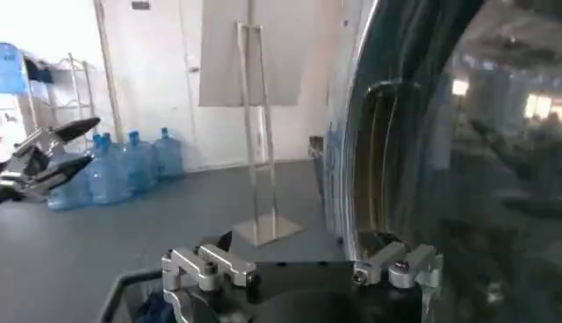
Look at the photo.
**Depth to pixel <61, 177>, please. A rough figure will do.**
33 cm

